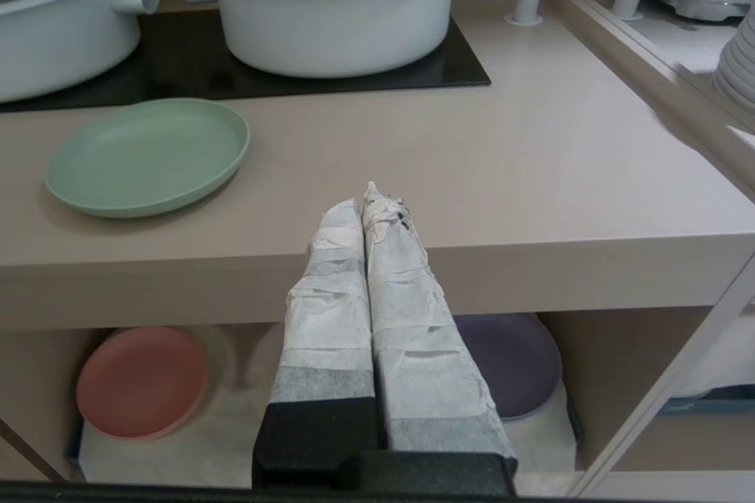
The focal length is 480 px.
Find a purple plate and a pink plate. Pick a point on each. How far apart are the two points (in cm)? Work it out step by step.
Purple plate: at (510, 361), depth ≈ 71.4 cm
Pink plate: at (141, 381), depth ≈ 74.6 cm
Offset across the image ≈ 56.8 cm
Depth offset = 74.6 - 71.4 = 3.2 cm
Straight-line distance = √(offset across the image² + depth offset²) = √(56.8² + 3.2²) = 56.9 cm
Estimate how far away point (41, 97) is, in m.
0.583
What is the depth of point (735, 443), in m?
0.675
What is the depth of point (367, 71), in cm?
56.0
